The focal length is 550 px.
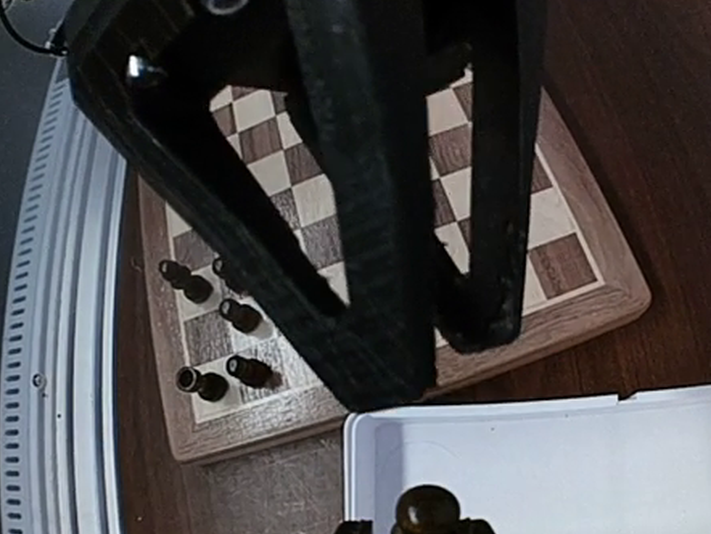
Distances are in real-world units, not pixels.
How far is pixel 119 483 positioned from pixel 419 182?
1.144ft

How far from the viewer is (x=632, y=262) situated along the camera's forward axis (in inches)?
10.58

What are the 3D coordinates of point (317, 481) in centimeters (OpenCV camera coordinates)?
(-2.3, 12.3, 29.7)

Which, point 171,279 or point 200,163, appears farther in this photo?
point 171,279

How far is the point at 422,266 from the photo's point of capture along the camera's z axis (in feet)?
0.229

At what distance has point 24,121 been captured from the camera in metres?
0.494

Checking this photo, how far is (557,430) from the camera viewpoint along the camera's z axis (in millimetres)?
268

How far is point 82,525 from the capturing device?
12.72 inches

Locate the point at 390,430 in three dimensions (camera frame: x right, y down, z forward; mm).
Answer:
(18, 90, 293)

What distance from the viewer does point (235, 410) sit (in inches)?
11.77

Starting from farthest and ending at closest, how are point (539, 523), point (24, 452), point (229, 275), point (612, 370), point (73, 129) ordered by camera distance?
1. point (73, 129)
2. point (24, 452)
3. point (229, 275)
4. point (612, 370)
5. point (539, 523)

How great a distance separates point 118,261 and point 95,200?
0.221 ft

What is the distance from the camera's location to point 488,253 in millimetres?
101

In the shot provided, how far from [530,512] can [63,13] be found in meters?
0.692

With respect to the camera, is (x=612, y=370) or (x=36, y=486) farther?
(x=36, y=486)

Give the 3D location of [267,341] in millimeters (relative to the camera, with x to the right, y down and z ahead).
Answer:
(-50, 43, 309)

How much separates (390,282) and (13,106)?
616 millimetres

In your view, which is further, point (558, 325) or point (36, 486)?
point (36, 486)

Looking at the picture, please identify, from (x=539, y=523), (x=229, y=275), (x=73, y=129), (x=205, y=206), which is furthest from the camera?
(x=73, y=129)

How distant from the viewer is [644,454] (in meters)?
0.250

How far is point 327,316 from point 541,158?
0.852ft

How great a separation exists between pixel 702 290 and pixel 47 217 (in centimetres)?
50.0

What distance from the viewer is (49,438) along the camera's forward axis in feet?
1.153
